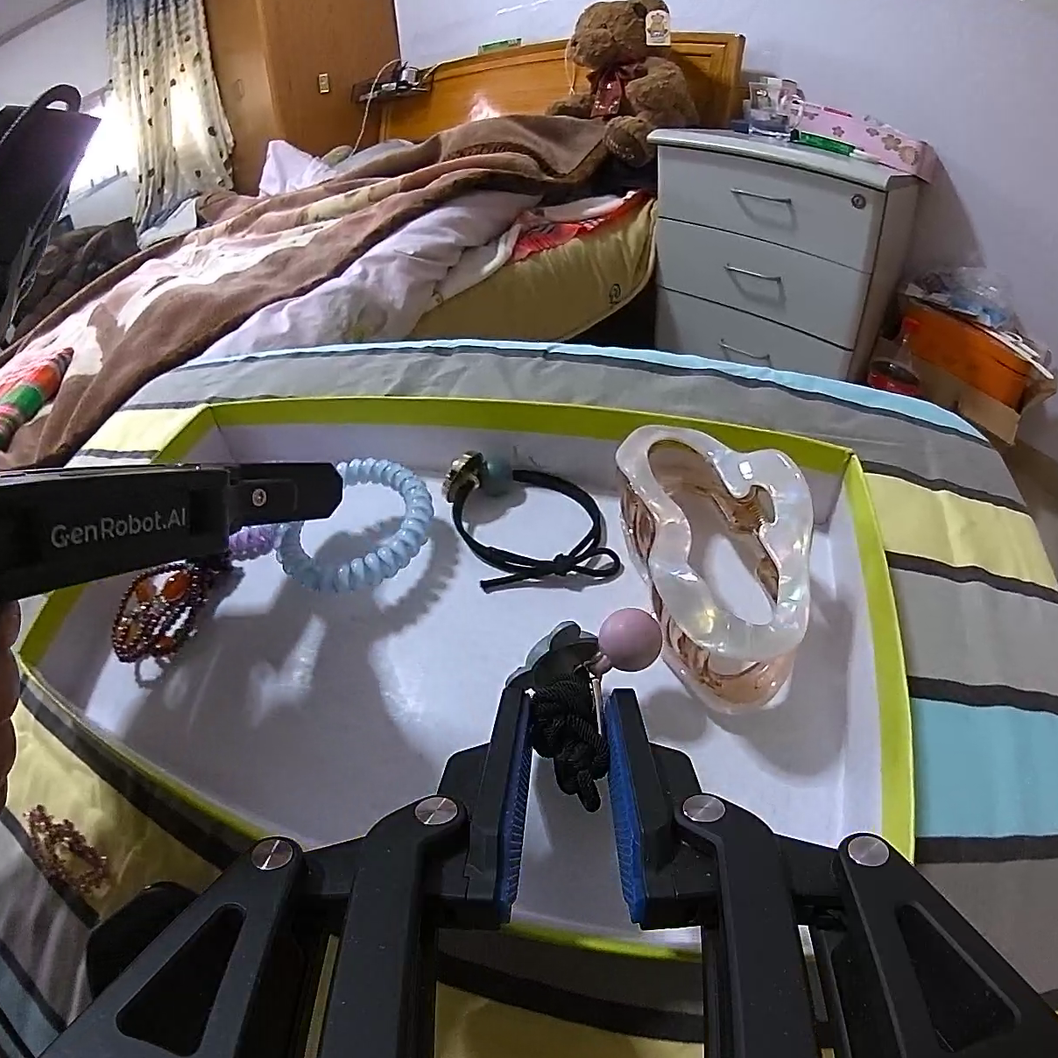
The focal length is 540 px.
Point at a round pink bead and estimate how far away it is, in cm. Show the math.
Position in the image: (632, 638)
Edges: (598, 639), (661, 639)
Size in pixels = 661 - 598 = 63 px
Physical size ~ 1.5 cm
Depth = focal length * physical size / size in pixels = 540 * 1.5 / 63 = 12.9 cm
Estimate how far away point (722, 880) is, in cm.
6.0
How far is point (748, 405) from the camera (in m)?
0.229
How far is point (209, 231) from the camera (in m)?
1.081
